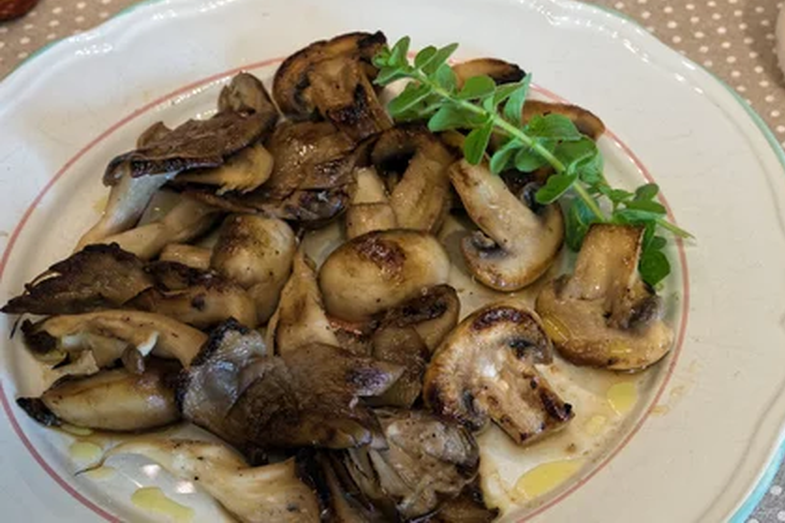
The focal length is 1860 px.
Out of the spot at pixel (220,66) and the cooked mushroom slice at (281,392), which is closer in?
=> cooked mushroom slice at (281,392)
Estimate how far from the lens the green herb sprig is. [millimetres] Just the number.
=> 509
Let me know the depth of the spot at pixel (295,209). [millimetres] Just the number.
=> 508
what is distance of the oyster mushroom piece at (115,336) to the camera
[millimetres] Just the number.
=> 467
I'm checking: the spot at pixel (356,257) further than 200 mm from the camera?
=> yes
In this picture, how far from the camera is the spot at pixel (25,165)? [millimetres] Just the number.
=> 536
